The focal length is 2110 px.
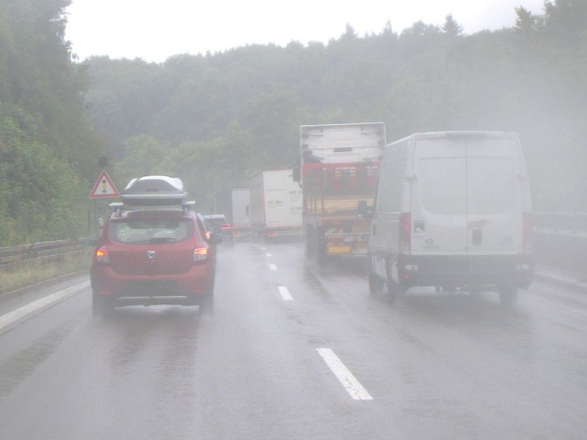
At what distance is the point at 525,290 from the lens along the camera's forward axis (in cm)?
2989

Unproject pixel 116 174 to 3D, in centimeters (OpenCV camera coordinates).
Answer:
(-667, -171, 7922)

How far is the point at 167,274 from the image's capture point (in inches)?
1106

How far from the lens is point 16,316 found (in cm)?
2941

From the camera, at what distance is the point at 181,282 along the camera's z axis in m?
28.1

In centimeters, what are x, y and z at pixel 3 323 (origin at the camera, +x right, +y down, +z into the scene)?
(-385, 136, 2783)

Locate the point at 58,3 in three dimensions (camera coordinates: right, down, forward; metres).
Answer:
(-8.84, -8.06, 78.79)

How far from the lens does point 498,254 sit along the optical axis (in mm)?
29872

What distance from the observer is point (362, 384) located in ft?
58.4

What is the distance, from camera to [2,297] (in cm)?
3294

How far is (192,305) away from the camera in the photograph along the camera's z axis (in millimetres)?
28443

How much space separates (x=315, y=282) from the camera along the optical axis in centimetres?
4806
